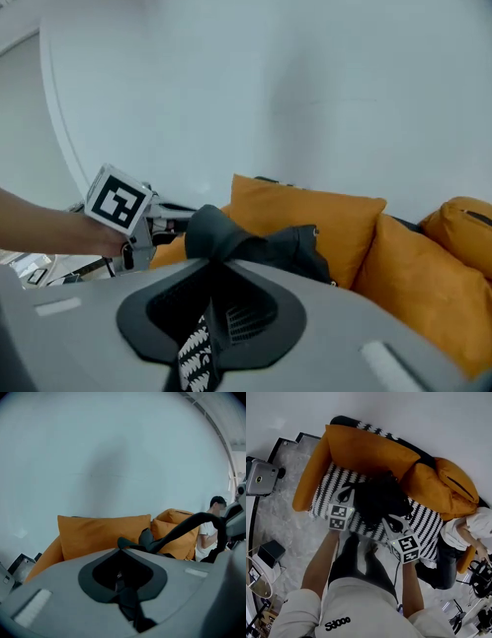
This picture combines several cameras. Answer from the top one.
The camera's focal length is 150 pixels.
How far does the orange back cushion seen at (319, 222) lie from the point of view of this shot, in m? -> 0.370 metres
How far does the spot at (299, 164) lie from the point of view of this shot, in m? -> 0.550 metres
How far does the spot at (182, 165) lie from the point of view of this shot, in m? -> 1.273 metres
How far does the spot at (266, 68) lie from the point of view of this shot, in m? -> 0.435 metres
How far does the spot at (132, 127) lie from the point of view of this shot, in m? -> 0.936 metres
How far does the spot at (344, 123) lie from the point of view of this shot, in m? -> 0.365 metres
